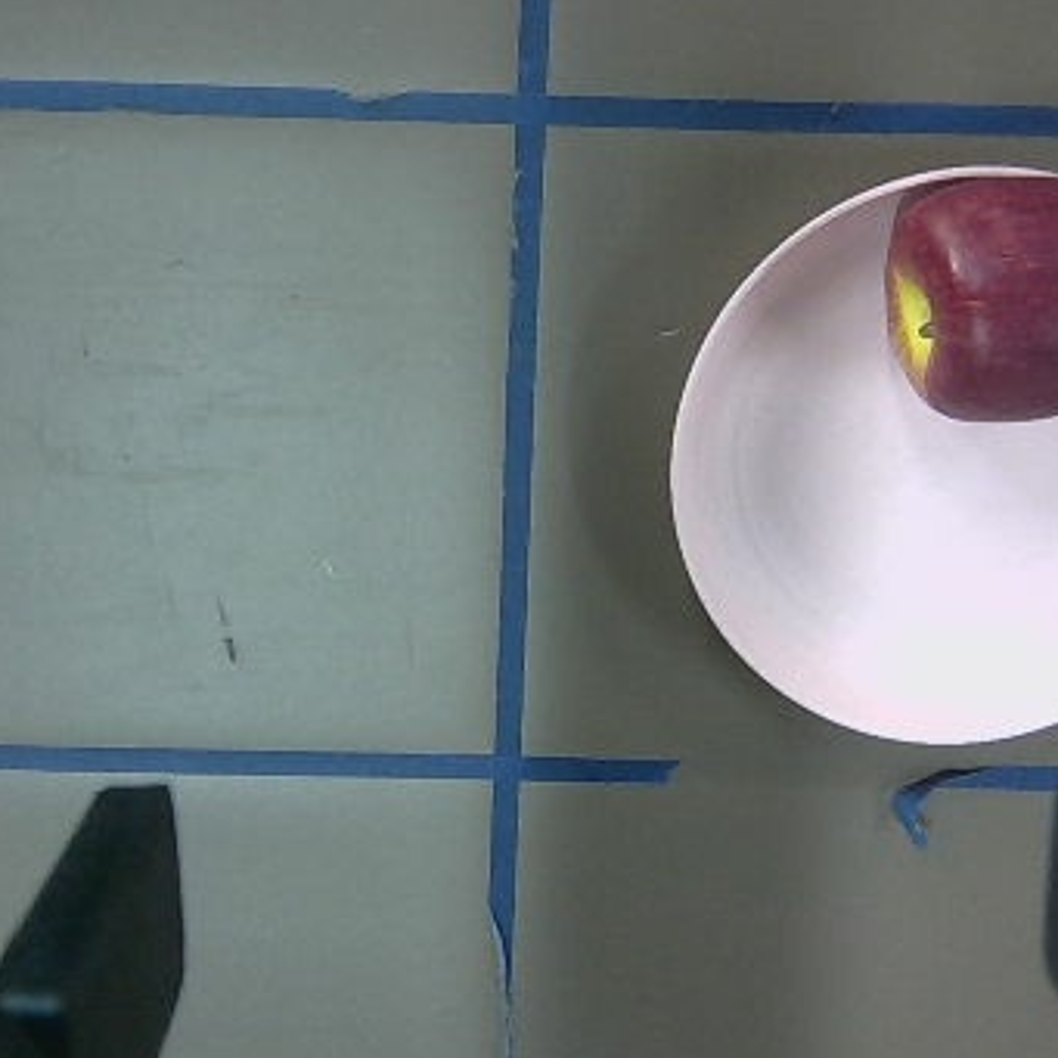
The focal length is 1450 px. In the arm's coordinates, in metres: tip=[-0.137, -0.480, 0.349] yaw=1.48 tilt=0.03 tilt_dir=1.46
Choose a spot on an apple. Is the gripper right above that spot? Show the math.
Apple: at (1022, 283)
Going straight down, the gripper lands at: (536, 371)
Error right in the image ≈ 0.138 m
Error up in the image ≈ 0.034 m
Image right, in the arm's axes = (cos(yaw), sin(yaw)) = (cos(1.48), sin(1.48)) = (0.091, 0.996)
Image up, in the arm's axes = (-sin(yaw), cos(yaw)) = (-0.996, 0.091)
Move = error right × image right + error up × image up = 0.138 × (0.091, 0.996) + 0.034 × (-0.996, 0.091) = (-0.021, 0.141) m
New position = tip + move = (-0.137, -0.480) + (-0.021, 0.141) = (-0.158, -0.339) m
Distance to move = √((-0.021)² + 0.141²) = 0.143 m
Lined up (within 0.02 m)? 0.143 ≥ 0.02, so no
